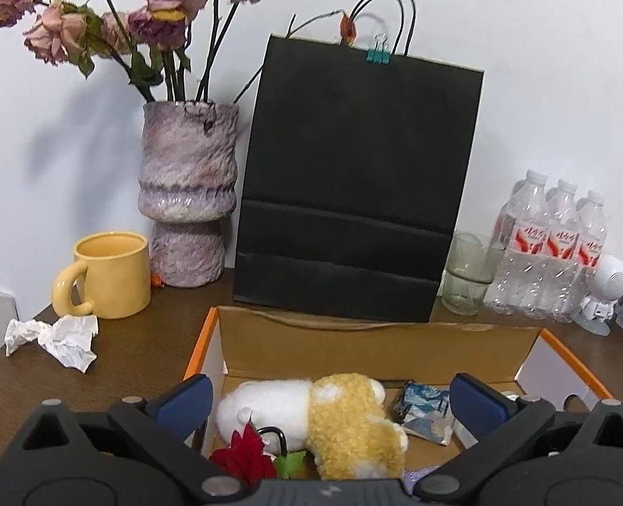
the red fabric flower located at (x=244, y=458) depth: 0.18 metres.
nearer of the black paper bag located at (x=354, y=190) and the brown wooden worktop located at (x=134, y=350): The brown wooden worktop.
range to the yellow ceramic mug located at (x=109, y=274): 0.37 metres.
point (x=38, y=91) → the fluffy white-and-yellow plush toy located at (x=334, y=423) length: 0.74 metres.
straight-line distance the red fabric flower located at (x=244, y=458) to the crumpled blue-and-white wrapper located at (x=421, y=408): 0.17 metres.
